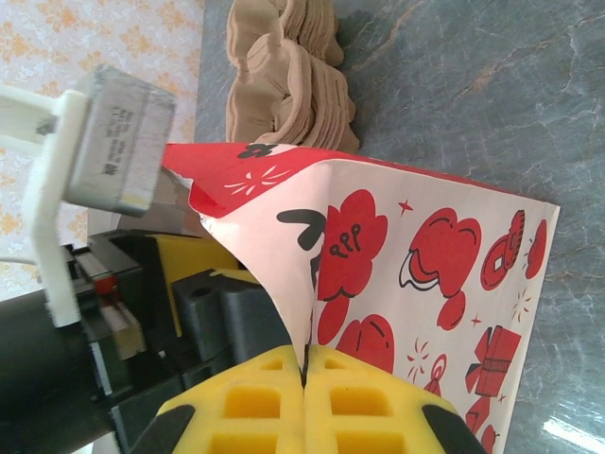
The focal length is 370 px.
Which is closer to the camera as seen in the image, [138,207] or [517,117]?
[138,207]

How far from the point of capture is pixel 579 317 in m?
0.244

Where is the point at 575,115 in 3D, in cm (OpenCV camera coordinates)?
(18.3, -7.3, 24.9)

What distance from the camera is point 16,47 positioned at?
22.96 inches

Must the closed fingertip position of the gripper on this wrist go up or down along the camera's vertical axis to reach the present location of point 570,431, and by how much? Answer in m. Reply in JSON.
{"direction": "down", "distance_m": 0.104}

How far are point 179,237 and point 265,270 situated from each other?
110mm

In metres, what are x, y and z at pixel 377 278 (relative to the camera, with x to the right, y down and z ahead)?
(0.025, 0.019, 0.127)

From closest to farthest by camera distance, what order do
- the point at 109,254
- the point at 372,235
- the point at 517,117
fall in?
the point at 372,235
the point at 109,254
the point at 517,117

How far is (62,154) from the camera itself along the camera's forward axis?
0.102 m

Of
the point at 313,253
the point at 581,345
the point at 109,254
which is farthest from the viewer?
the point at 581,345

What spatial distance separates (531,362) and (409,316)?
0.182 meters

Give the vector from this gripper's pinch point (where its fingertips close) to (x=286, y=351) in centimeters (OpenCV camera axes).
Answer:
(-0.5, -0.6, -0.8)

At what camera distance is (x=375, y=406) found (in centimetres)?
7.0

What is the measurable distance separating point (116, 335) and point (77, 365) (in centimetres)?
2.7

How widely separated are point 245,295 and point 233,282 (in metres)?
0.011

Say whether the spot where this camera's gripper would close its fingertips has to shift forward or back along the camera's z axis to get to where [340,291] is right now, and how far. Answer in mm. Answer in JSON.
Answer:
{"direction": "forward", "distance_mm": 22}

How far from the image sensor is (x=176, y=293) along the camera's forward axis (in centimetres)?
11.8

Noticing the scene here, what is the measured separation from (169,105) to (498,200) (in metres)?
0.158

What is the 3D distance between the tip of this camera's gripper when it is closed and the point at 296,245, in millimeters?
30

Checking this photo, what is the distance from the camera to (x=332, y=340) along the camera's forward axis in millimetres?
116

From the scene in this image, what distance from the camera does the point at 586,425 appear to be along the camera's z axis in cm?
23.9

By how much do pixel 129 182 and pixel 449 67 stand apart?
0.299 metres

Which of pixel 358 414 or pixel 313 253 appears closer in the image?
pixel 358 414

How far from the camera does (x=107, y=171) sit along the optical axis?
109 millimetres

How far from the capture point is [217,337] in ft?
0.361

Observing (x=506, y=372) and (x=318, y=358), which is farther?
(x=506, y=372)

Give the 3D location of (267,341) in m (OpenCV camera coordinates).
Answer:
(-0.012, 0.035, 0.110)
